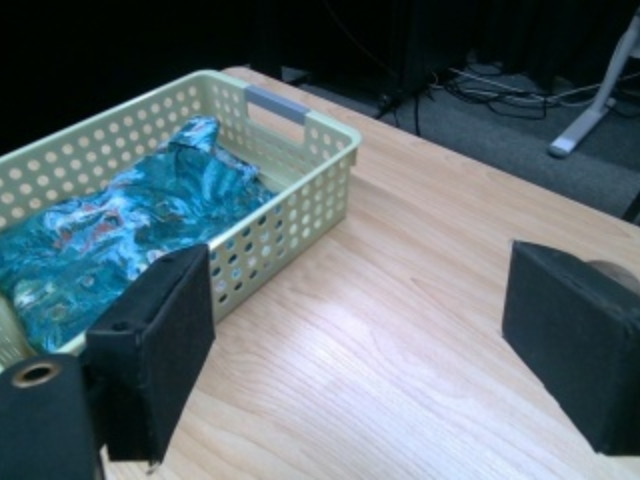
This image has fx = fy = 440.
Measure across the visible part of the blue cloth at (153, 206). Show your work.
Actual size ~ 22.9 cm
Endpoints: (13, 300), (231, 155)
Size in pixels = sqrt((231 - 13)**2 + (300 - 155)**2) = 262 px
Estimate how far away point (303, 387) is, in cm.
29.3
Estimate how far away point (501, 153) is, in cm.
161.0
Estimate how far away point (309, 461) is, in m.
0.260
